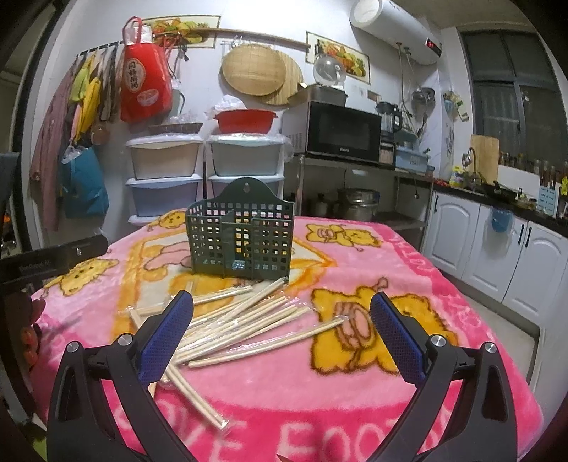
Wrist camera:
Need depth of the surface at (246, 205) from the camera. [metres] 0.389 meters.
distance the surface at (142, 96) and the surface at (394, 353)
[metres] 1.141 meters.
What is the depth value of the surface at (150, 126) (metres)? 0.722 meters.
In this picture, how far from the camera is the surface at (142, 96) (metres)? 0.690 meters.
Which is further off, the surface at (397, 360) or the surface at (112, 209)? The surface at (112, 209).
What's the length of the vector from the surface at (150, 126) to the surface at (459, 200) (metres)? 1.892 meters.
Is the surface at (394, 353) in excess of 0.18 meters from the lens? No.
